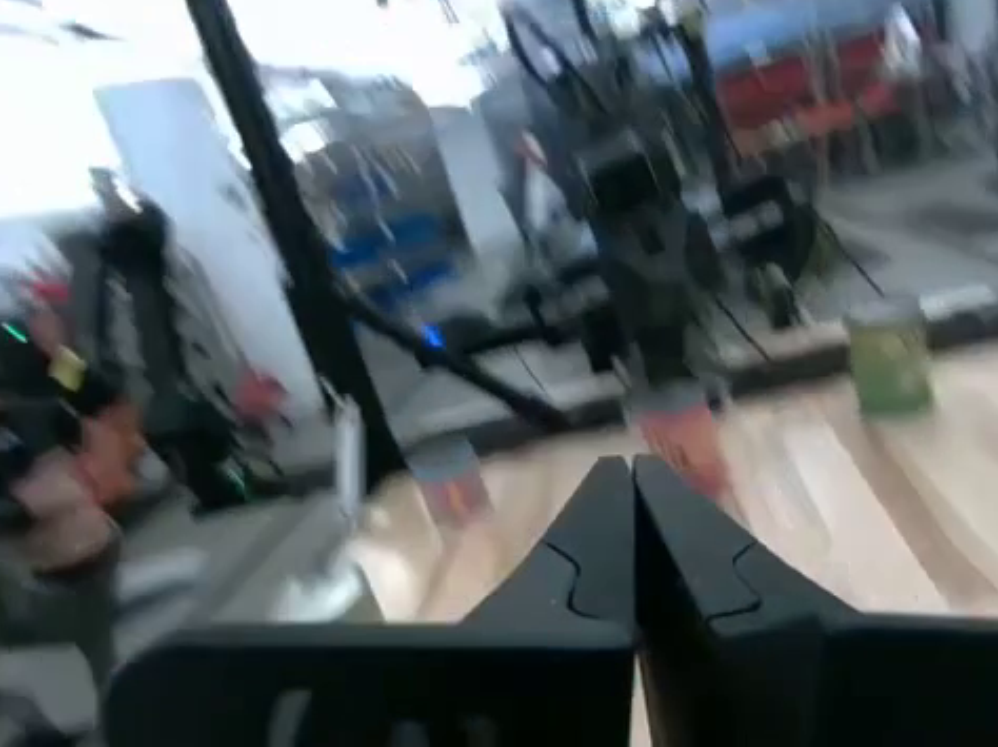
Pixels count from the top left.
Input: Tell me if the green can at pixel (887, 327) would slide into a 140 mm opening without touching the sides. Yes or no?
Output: yes
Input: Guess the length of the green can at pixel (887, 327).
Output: 101 mm
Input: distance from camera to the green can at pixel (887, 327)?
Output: 592 mm
